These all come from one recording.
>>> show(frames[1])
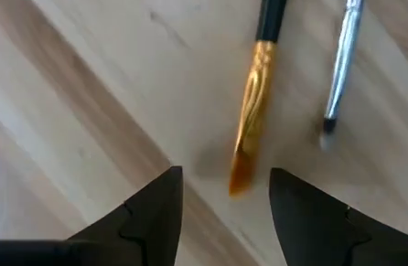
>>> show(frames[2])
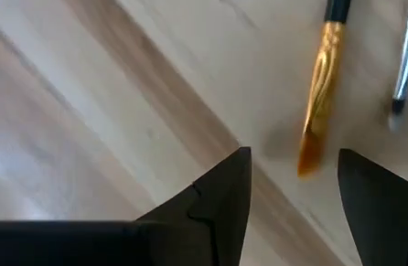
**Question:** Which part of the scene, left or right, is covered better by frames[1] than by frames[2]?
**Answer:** Right.

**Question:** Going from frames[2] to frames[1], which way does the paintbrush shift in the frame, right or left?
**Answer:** Left.

